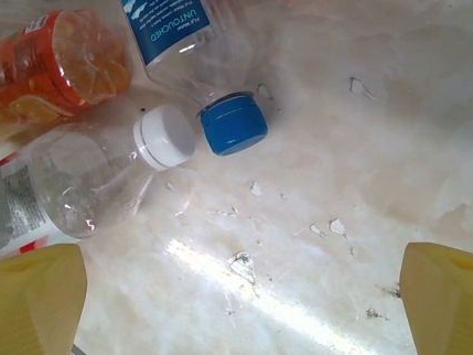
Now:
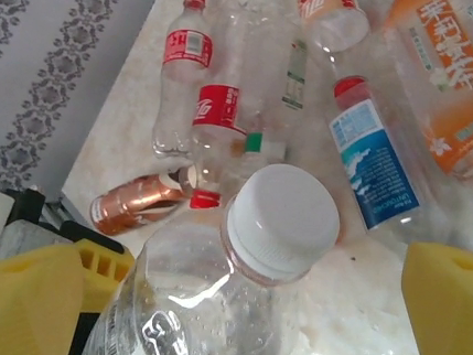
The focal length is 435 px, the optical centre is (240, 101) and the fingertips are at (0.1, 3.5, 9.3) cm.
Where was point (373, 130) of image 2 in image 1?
out of view
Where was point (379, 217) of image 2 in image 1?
[160, 46]
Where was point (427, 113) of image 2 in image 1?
out of view
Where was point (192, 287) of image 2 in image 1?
out of view
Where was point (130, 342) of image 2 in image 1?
out of view
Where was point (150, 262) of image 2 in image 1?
out of view
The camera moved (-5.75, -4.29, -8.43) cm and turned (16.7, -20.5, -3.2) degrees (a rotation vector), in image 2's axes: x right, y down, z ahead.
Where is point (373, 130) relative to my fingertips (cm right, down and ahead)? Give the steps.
Match in image 1: out of view, so can't triangulate
Depth by eye ~ 31.9 cm
Right of the camera = (x - centre x) * depth / focal length = (373 - 240) * 31.9 / 435 = 9.8 cm
Down from the camera = (y - centre y) * depth / focal length = (130 - 101) * 31.9 / 435 = 2.1 cm
From the fingertips = (right, down, depth) - fingertips = (9.8, 2.1, 31.9) - (0.1, 3.5, 9.3) = (9.7, -1.4, 22.6) cm
Between the fingers? no
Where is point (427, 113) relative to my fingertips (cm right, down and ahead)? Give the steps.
Match in image 1: out of view, so can't triangulate
Depth by eye ~ 27.9 cm
Right of the camera = (x - centre x) * depth / focal length = (427 - 240) * 27.9 / 435 = 12.0 cm
Down from the camera = (y - centre y) * depth / focal length = (113 - 101) * 27.9 / 435 = 0.8 cm
From the fingertips = (right, down, depth) - fingertips = (12.0, 0.8, 27.9) - (0.1, 3.5, 9.3) = (11.9, -2.7, 18.6) cm
Between the fingers? no
